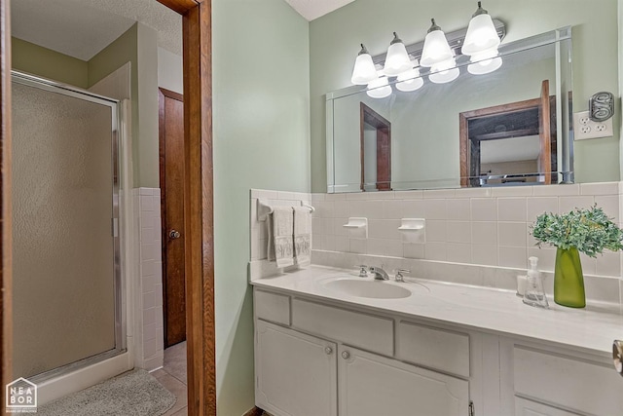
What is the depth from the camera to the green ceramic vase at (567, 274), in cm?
108.1
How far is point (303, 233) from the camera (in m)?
1.757
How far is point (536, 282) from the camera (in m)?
1.142
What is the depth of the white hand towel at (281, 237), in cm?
161.7
